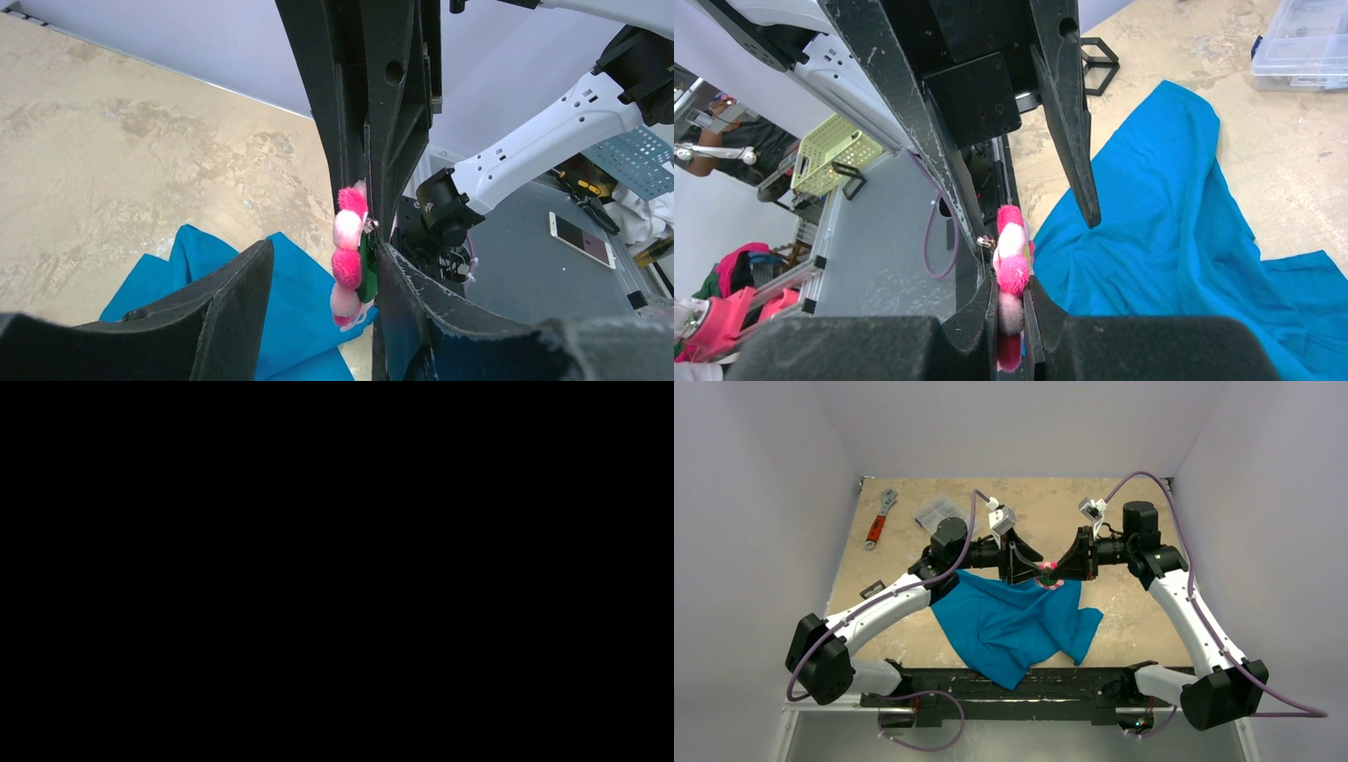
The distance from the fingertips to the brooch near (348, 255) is 0.5 in.
